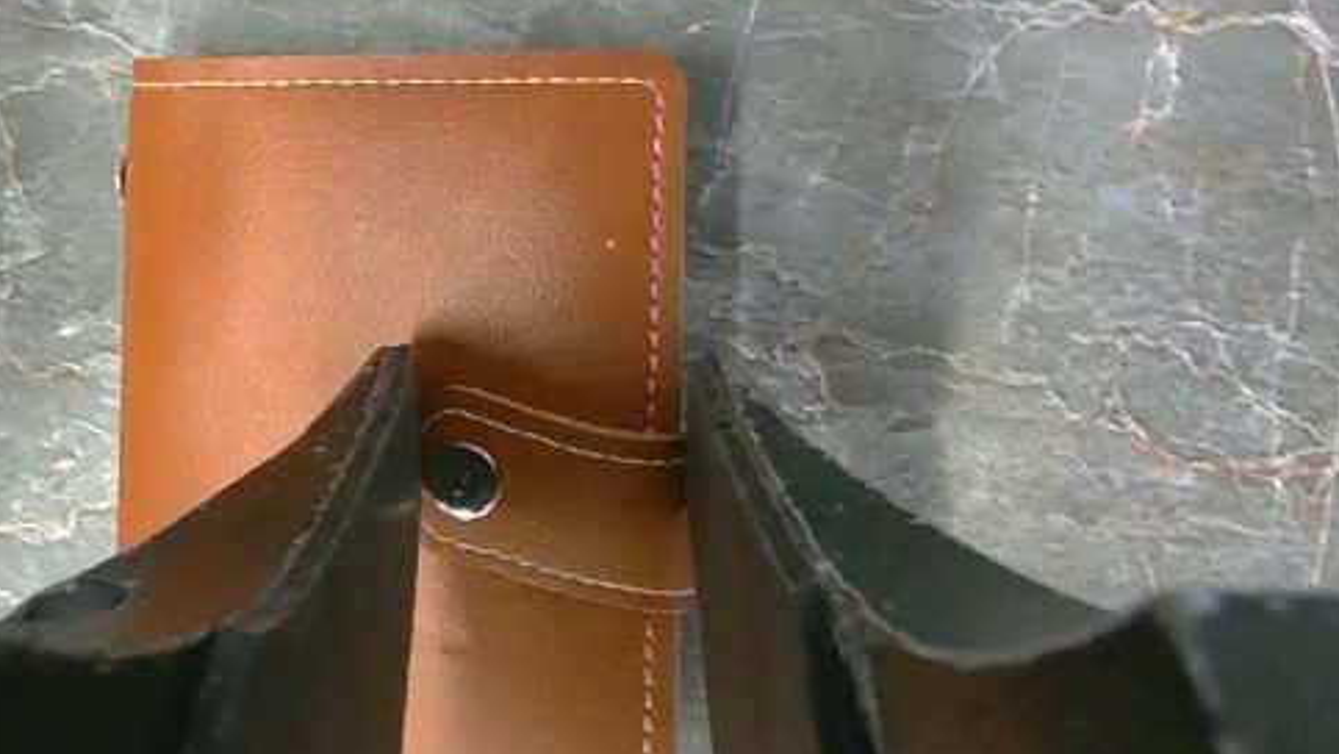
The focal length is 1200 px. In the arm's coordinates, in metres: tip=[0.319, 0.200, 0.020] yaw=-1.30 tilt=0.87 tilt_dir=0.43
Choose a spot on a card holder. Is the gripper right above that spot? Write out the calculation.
Card holder: pixel (425, 198)
Spot straight below the gripper: (557, 371)
Error right in the picture ≈ -0.016 m
Error up in the picture ≈ 0.021 m
Picture right, in the arm's axes = (cos(yaw), sin(yaw)) = (cos(-1.30), sin(-1.30)) = (0.267, -0.964)
Picture up, in the arm's axes = (-sin(yaw), cos(yaw)) = (0.964, 0.267)
Move = error right * picture right + error up * picture up = -0.016 * (0.267, -0.964) + 0.021 * (0.964, 0.267) = (0.016, 0.021) m
Goal = tip + move = (0.319, 0.200) + (0.016, 0.021) = (0.335, 0.221) m
Length of the move = sqrt(0.016^2 + 0.021^2) = 0.026 m
Lined up (within 0.02 m)? 0.026 >= 0.02, so no
